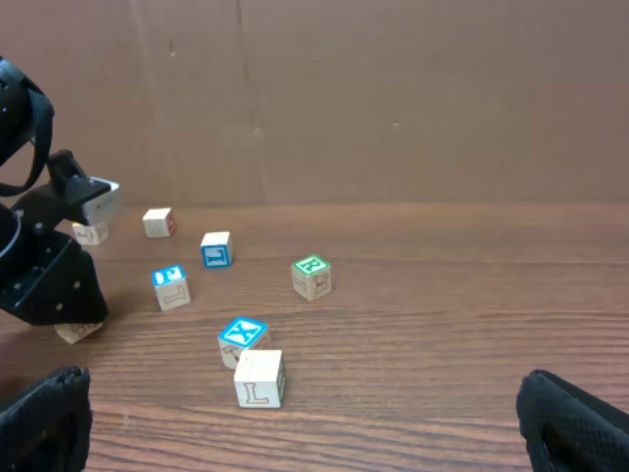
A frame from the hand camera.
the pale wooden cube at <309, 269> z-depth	41.4 centimetres
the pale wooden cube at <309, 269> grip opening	3.8 centimetres
